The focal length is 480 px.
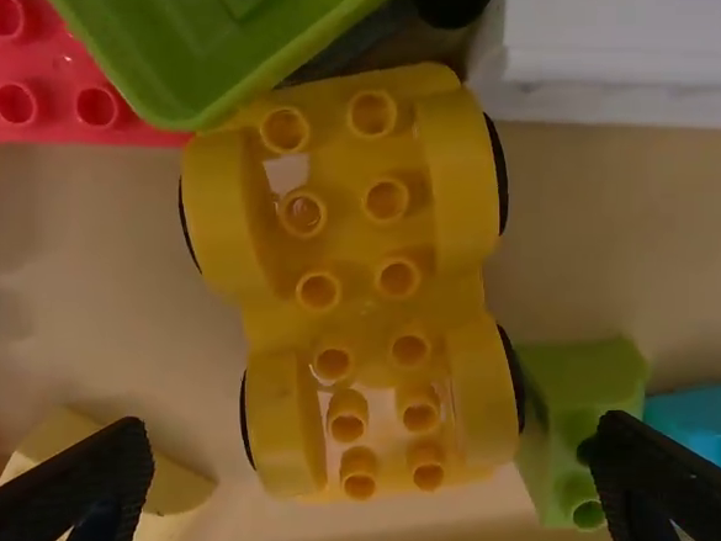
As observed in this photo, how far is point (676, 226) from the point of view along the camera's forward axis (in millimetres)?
118

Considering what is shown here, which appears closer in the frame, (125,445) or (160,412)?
(125,445)

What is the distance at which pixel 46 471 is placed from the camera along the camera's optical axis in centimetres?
7.0

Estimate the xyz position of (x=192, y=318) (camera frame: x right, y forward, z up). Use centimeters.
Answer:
(-4.4, 12.6, -1.3)

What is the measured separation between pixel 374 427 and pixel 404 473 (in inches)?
0.55

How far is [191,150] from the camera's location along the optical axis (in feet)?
0.280

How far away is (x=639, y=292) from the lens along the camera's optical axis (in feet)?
0.403

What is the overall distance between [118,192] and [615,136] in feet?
0.395

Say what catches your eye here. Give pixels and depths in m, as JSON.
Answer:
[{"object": "yellow chassis", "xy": [367, 293], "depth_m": 0.097}]

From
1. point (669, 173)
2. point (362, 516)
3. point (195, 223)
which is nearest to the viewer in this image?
point (195, 223)

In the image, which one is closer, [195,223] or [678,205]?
[195,223]

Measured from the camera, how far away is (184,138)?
0.108m

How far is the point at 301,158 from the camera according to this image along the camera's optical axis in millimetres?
95

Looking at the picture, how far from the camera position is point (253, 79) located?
7.0 centimetres

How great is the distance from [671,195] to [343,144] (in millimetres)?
84

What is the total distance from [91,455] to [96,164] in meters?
0.070

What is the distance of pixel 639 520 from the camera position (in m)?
0.081

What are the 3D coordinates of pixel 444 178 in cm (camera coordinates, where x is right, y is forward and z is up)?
(1.5, 8.3, 1.6)
